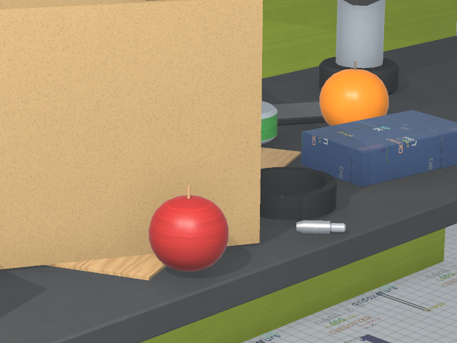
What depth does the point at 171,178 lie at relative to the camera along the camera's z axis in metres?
1.18

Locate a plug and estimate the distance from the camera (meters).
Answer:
(319, 227), 1.250 meters

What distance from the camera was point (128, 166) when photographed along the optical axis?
3.828ft

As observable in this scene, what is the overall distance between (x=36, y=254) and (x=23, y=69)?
0.525 ft

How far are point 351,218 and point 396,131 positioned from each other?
19.2 centimetres

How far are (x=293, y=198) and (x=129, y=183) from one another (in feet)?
0.59

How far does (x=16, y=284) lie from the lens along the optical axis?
3.718 ft

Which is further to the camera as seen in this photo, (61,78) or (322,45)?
(322,45)

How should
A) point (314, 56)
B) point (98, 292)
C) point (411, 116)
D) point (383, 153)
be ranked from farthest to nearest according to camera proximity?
1. point (314, 56)
2. point (411, 116)
3. point (383, 153)
4. point (98, 292)

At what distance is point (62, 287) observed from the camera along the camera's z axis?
112.6 centimetres

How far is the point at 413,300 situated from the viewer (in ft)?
8.90

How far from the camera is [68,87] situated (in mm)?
1132

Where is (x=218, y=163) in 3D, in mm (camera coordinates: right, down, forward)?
(-9, -6, 1192)

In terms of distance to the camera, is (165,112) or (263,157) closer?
(165,112)

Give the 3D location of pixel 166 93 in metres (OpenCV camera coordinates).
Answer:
(-0.052, -0.066, 1.159)

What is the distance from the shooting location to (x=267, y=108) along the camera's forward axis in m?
1.55

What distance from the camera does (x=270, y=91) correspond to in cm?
179.1

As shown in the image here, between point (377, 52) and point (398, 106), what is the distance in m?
0.09
